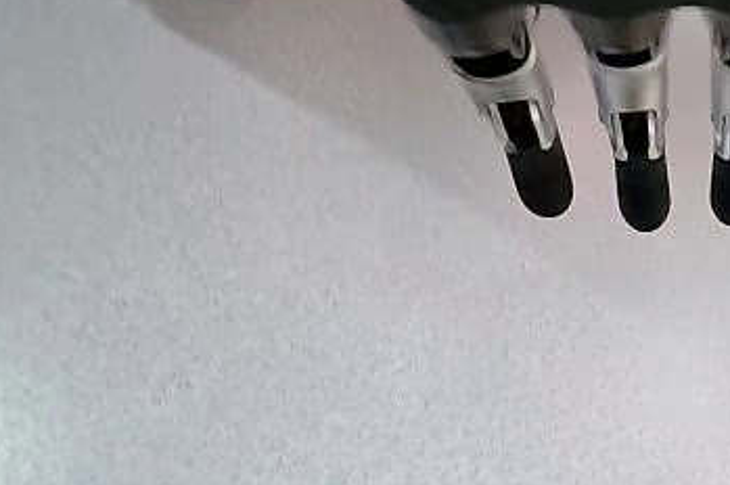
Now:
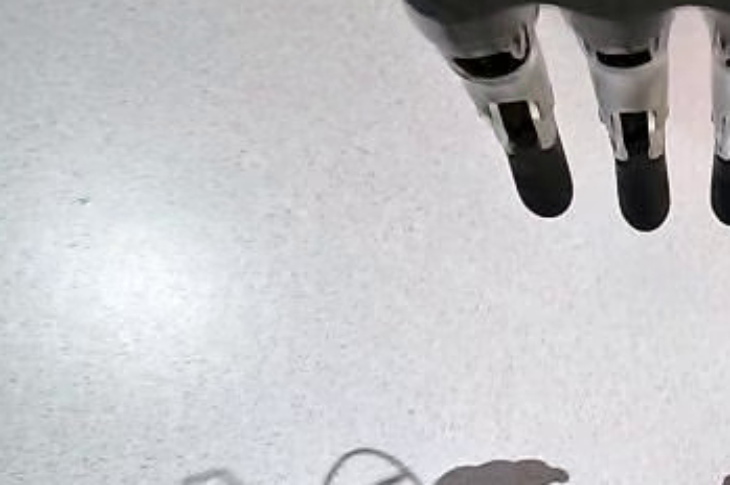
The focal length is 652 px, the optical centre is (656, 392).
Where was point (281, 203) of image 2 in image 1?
[16, 380]
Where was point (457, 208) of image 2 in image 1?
[247, 350]
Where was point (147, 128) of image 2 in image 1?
out of view
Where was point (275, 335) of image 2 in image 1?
out of view
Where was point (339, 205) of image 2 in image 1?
[94, 371]
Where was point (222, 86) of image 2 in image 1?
out of view
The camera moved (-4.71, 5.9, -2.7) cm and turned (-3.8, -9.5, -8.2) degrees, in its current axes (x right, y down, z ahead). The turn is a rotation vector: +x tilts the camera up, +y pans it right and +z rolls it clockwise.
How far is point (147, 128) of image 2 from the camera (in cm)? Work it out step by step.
Match in image 1: out of view, so can't triangulate
Depth ≈ 53.2 cm
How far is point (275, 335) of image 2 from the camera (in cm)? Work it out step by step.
Match in image 1: out of view, so can't triangulate
Depth ≈ 51.8 cm
